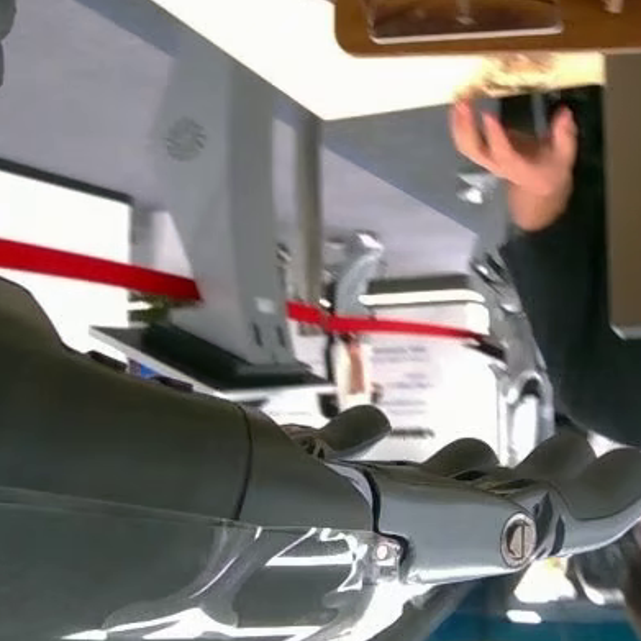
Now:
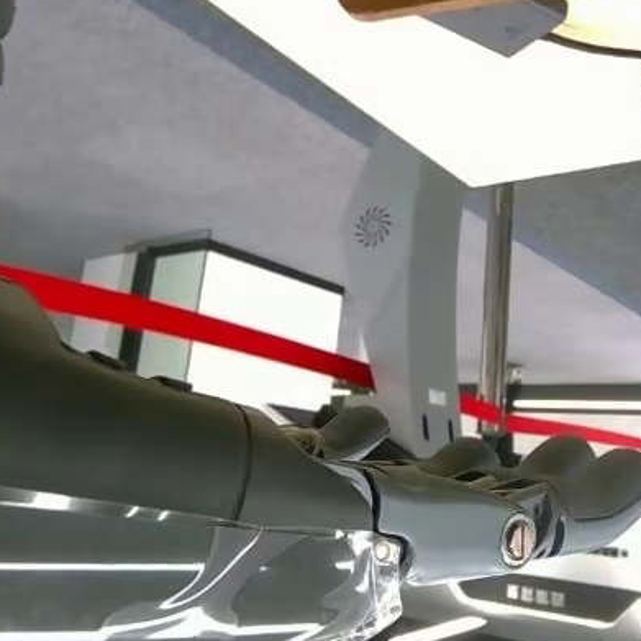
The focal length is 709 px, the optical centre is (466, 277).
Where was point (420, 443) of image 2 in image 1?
[253, 349]
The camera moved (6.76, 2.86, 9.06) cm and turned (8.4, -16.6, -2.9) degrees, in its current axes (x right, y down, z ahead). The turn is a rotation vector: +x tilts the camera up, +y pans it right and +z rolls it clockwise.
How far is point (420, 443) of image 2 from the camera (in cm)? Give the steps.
In image 1: (253, 349)
Lens distortion: small
With the camera's turn undone = (253, 349) rotated by (-8.4, 16.6, 2.9) degrees = (456, 446)
Disparity in x = 456 - 420 = 36 px
Pixels from centre = 456 - 466 = -10 px
Depth = (focal length * move right - pixels from centre * move ahead) / disparity = (709 * 6.76 - (-10) * 9.06) / 36 = (4792.84 - (-90.6)) / 36 = 4883.44 / 36 = 135.7 cm
